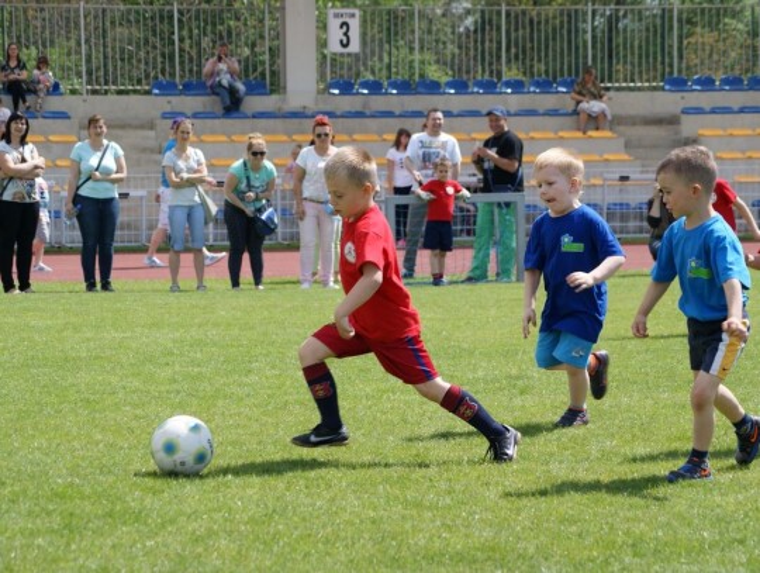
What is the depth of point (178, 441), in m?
6.14
